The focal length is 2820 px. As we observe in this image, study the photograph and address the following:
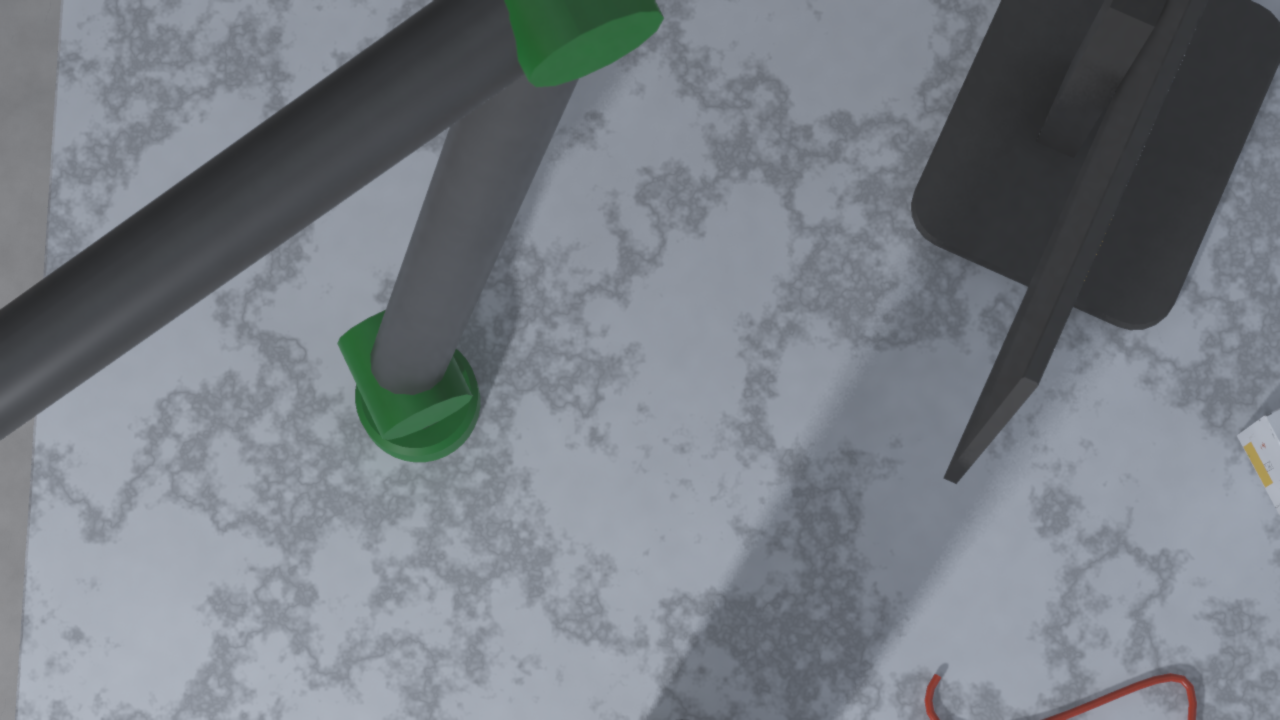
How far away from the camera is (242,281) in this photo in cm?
169.9

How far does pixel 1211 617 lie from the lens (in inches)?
65.52

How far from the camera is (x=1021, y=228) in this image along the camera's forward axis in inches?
66.76

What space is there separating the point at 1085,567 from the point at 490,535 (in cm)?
35.3

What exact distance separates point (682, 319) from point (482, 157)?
53.1cm

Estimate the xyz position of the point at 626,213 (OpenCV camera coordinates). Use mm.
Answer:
(-8, -89, 1707)

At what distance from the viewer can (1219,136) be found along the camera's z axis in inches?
67.17

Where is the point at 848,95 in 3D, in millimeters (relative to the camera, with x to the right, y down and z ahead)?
(127, -161, 1721)

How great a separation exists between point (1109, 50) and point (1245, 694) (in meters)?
0.408

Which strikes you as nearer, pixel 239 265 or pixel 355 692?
pixel 239 265

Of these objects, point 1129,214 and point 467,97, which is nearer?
point 467,97

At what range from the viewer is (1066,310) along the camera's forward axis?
1240mm

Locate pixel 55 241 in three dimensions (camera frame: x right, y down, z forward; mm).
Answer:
(-353, -72, 1704)

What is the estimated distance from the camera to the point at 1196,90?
5.614 feet

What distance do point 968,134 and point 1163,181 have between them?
121 millimetres

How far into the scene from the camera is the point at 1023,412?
168.6cm

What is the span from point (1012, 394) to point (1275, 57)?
1.745ft

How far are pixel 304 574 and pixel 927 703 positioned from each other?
37.5 cm

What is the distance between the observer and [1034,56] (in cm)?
171.5

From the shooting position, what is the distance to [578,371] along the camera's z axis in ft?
5.544

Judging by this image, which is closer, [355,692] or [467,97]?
[467,97]
